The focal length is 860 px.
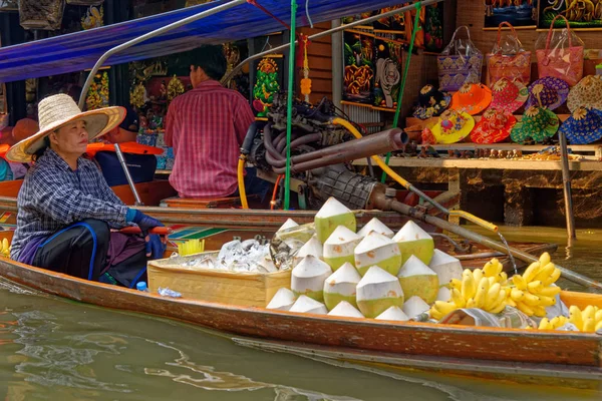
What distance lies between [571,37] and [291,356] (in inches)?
241

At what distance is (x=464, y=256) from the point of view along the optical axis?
189 inches

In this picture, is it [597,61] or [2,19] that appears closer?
[597,61]

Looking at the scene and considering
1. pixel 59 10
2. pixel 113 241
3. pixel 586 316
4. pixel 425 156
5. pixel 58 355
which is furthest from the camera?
pixel 59 10

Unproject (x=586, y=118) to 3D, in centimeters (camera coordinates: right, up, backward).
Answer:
(261, 75, -789)

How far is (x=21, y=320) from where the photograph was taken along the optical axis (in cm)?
448

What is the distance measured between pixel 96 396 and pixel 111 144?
3.82 meters

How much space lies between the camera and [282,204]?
578cm

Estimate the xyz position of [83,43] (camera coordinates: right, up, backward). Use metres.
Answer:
(-1.69, 1.23, -6.72)

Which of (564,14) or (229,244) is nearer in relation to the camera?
(229,244)

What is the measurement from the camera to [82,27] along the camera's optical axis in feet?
33.6

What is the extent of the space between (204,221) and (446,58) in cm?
460

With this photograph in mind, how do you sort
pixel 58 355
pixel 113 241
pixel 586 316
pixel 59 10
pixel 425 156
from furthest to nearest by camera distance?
pixel 59 10, pixel 425 156, pixel 113 241, pixel 58 355, pixel 586 316

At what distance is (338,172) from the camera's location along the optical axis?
551 cm

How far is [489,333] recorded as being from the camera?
3.11 meters

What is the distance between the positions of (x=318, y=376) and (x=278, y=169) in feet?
7.58

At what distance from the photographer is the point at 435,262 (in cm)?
371

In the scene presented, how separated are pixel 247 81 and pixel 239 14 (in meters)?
3.07

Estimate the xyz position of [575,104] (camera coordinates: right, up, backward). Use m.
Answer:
(2.61, 0.91, -8.19)

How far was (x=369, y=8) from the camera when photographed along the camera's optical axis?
5.59 m

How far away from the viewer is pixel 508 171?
7.73 metres

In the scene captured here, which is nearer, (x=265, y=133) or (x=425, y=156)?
(x=265, y=133)

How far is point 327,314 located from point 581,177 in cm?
449
